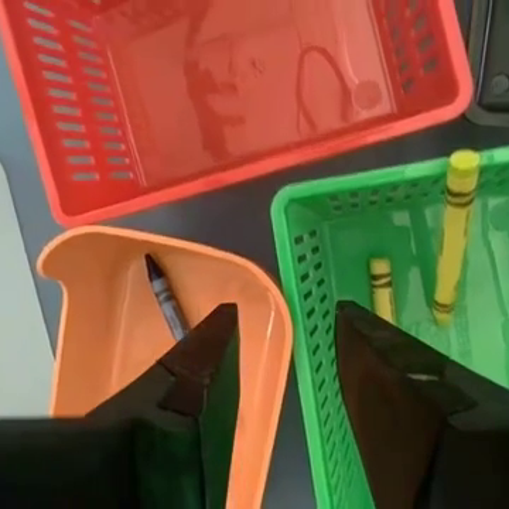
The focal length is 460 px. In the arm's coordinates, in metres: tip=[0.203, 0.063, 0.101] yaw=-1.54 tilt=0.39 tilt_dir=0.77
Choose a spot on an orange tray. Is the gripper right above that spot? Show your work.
Orange tray: at (116, 318)
Spot straight below the gripper: (315, 289)
Offset right in the image: about -0.102 m
Offset up in the image: about -0.024 m
Image right, in the arm's axes = (cos(yaw), sin(yaw)) = (cos(-1.54), sin(-1.54)) = (0.031, -1.000)
Image up, in the arm's axes = (-sin(yaw), cos(yaw)) = (1.000, 0.031)
Move = offset right * image right + offset up * image up = -0.102 * (0.031, -1.000) + (-0.024) * (1.000, 0.031) = (-0.027, 0.101) m
Goal = tip + move = (0.203, 0.063) + (-0.027, 0.101) = (0.176, 0.164) m
Length of the move = sqrt((-0.027)^2 + 0.101^2) = 0.105 m
Lined up (within 0.02 m)? 0.105 >= 0.02, so no
